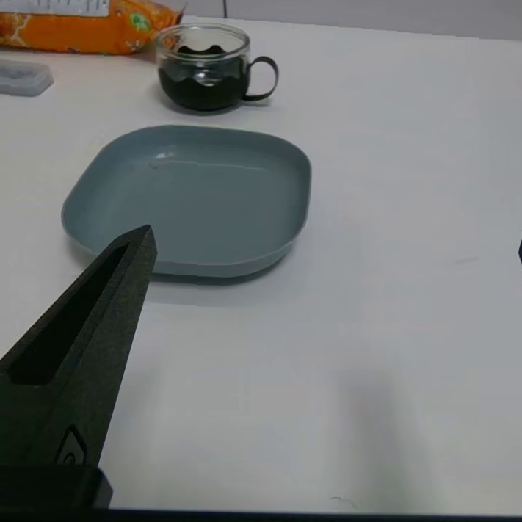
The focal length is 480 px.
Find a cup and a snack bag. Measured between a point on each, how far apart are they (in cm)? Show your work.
Cup: at (218, 87), depth ≈ 36.9 cm
Snack bag: at (90, 23), depth ≈ 44.1 cm
Offset across the image ≈ 15.7 cm
Depth offset = 44.1 − 36.9 = 7.2 cm
Total distance = √(offset across the image² + depth offset²) = √(15.7² + 7.2²) = 17.3 cm
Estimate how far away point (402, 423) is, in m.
0.200
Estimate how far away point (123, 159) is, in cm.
30.8
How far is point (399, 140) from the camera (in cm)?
37.5
